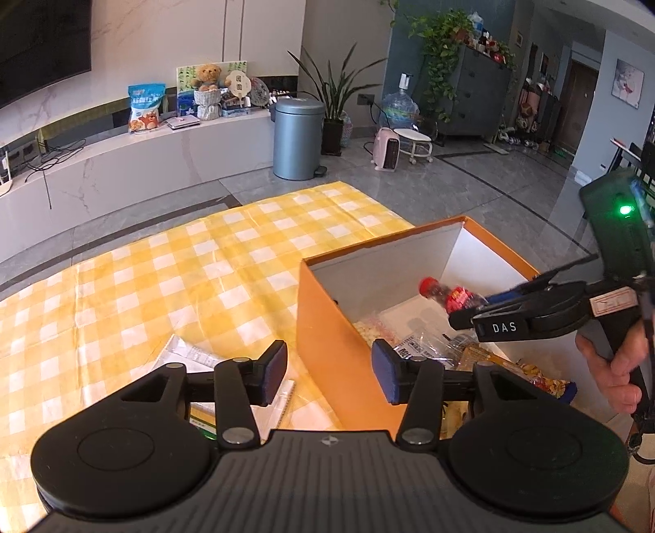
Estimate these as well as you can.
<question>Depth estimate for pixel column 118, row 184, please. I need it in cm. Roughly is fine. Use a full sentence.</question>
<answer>Seen from the camera, pixel column 118, row 184 lies at a depth of 112 cm.</answer>
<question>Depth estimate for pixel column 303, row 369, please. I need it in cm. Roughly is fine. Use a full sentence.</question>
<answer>Seen from the camera, pixel column 303, row 369 lies at a depth of 29 cm.</answer>
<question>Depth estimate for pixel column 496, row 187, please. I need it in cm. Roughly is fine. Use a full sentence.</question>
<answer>Seen from the camera, pixel column 496, row 187 lies at a depth of 186 cm.</answer>
